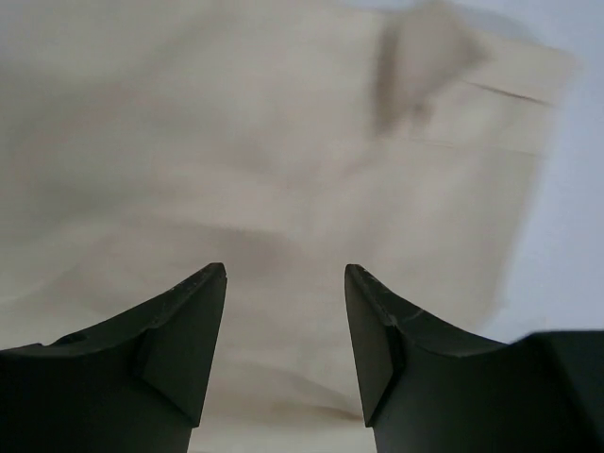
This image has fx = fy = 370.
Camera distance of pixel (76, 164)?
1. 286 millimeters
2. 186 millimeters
2. 186 millimeters
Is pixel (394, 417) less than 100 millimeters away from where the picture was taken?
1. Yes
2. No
1. Yes
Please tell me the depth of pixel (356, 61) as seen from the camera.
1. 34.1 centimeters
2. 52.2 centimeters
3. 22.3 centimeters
3. 22.3 centimeters
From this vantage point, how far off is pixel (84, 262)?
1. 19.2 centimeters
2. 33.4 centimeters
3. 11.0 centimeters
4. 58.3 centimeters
1. 19.2 centimeters
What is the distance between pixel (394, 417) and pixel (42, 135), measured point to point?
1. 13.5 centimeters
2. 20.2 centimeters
2. 20.2 centimeters
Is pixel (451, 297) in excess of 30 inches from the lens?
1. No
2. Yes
1. No
